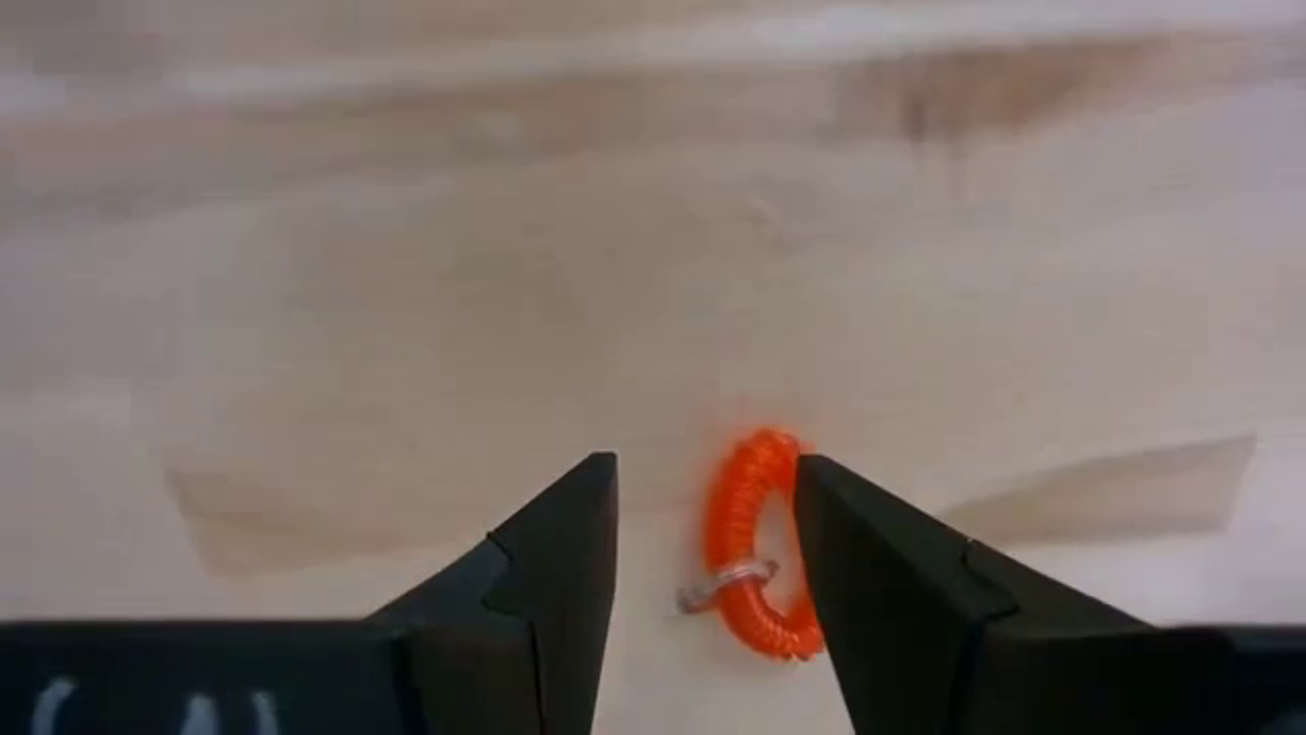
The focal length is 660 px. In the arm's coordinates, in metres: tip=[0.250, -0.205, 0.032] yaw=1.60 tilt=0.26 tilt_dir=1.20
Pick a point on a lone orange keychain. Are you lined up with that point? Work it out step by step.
Lone orange keychain: pixel (743, 548)
Going straight down, the gripper lands at: (662, 384)
Offset right in the picture: about 0.019 m
Offset up in the picture: about -0.044 m
Picture right, in the arm's axes = (cos(yaw), sin(yaw)) = (cos(1.60), sin(1.60)) = (-0.029, 1.000)
Picture up, in the arm's axes = (-sin(yaw), cos(yaw)) = (-1.000, -0.029)
Move = offset right * picture right + offset up * picture up = 0.019 * (-0.029, 1.000) + (-0.044) * (-1.000, -0.029) = (0.043, 0.020) m
Target = tip + move = (0.250, -0.205) + (0.043, 0.020) = (0.293, -0.185) m
Length of the move = sqrt(0.043^2 + 0.020^2) = 0.047 m
Lined up (within 0.02 m)? 0.047 >= 0.02, so no
